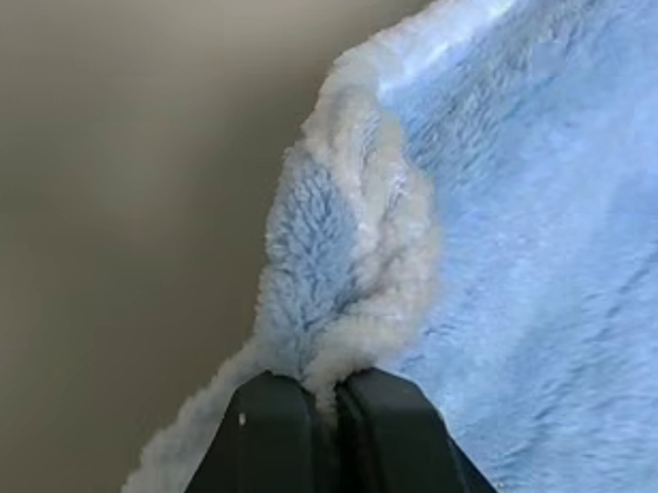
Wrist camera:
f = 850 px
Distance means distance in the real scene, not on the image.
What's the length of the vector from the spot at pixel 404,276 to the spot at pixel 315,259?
1.1cm
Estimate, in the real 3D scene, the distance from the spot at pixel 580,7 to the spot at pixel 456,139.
3.2cm
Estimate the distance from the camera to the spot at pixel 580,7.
13.3cm
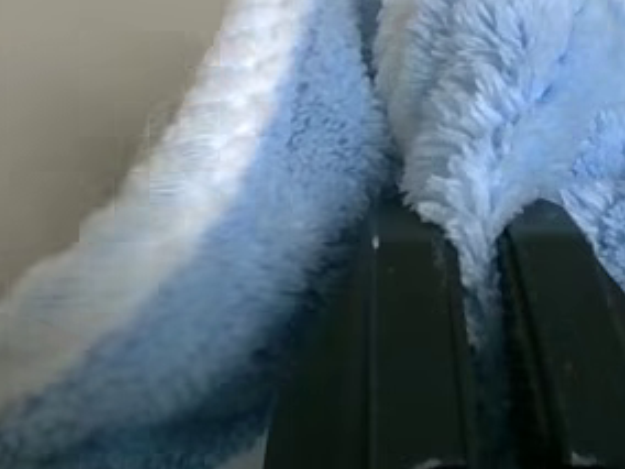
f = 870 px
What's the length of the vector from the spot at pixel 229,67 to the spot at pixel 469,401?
5.1cm
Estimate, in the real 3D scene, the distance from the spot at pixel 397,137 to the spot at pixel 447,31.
1.4cm
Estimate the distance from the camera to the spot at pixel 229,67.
10.0cm
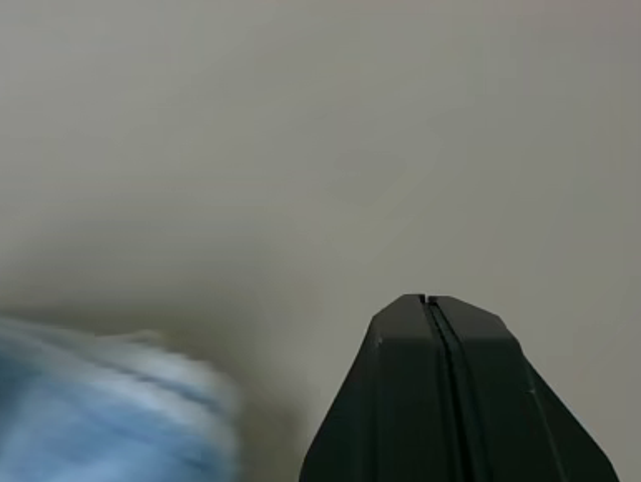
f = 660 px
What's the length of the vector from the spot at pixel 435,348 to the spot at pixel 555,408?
1.4cm
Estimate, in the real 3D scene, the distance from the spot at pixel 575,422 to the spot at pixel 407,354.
1.9cm
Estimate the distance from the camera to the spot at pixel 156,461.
16.0cm
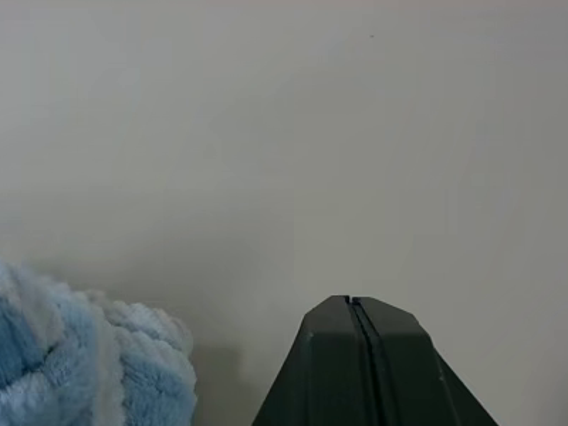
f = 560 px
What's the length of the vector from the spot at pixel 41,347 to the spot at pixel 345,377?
5.9cm
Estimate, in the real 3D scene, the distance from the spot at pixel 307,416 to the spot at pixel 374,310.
2.5cm
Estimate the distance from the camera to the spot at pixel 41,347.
9.7cm
